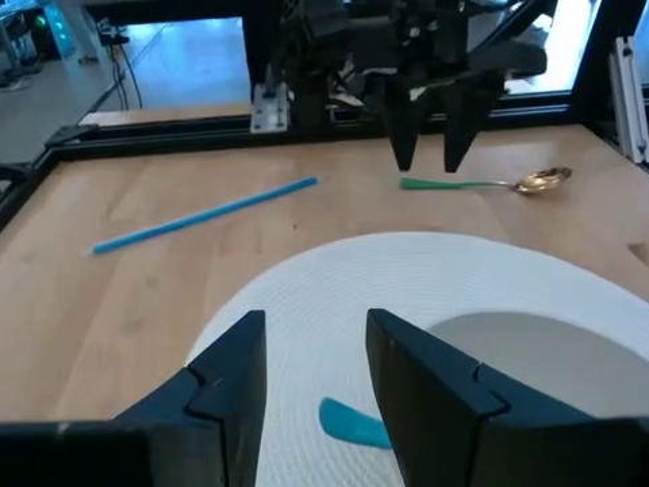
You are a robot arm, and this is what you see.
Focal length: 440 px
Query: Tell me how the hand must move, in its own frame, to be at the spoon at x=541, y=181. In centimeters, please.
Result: right 27.0 centimeters, down 3.5 centimeters, forward 35.6 centimeters
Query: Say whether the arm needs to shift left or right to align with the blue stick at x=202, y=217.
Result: left
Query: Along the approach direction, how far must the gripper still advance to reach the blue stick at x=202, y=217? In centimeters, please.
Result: about 36.1 centimeters
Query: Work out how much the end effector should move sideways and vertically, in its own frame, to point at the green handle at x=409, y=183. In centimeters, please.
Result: right 14.2 centimeters, down 4.5 centimeters
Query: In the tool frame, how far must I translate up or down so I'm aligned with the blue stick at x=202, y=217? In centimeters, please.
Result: down 7.5 centimeters
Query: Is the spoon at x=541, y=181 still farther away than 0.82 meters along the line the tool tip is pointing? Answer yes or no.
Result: no
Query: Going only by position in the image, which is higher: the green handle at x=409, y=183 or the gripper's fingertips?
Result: the green handle at x=409, y=183
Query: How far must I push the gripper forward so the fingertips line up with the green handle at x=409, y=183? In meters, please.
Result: about 0.395 meters
